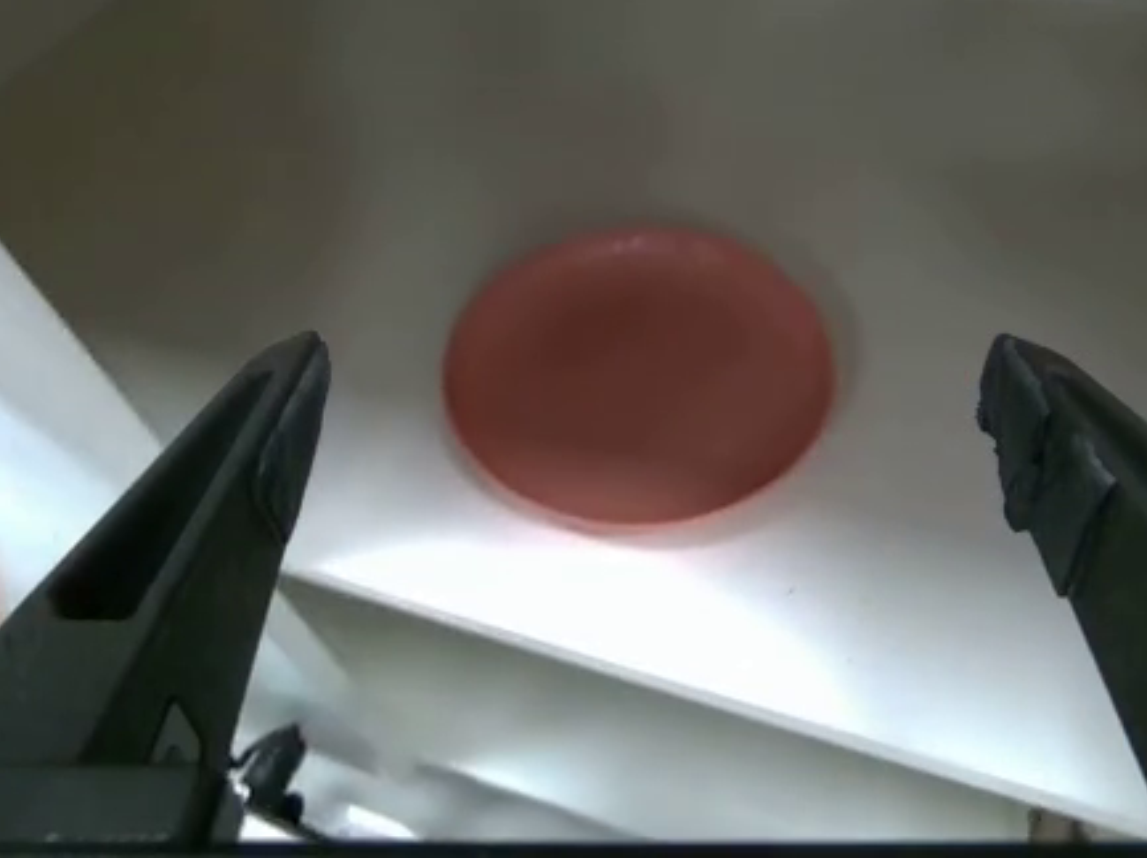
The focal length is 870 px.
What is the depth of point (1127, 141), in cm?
41.5
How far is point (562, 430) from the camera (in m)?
0.346
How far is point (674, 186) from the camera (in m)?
0.438
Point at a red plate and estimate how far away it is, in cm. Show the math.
Location: (642, 353)
Endpoints: (451, 415), (827, 339)
Size in pixels = sqrt((827 - 451)^2 + (415 - 339)^2) = 384 px
Physical size: about 15.9 cm
Distance = focal length * physical size / size in pixels = 870 * 15.9 / 384 = 36.0 cm
